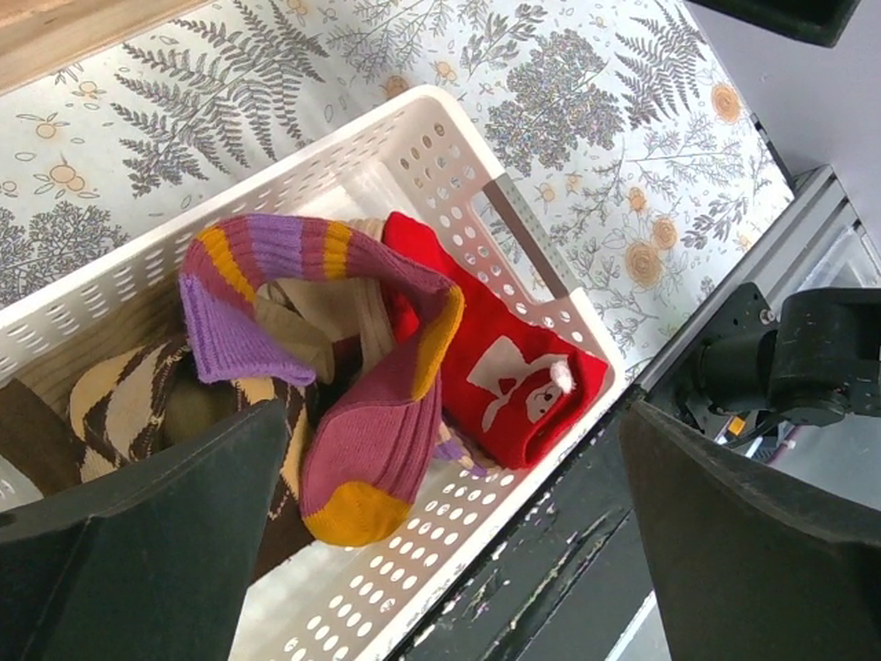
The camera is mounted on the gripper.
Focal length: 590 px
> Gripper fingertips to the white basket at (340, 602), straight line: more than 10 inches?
nope
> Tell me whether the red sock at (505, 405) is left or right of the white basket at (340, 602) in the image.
right
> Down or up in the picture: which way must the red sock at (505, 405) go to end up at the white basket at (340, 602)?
down
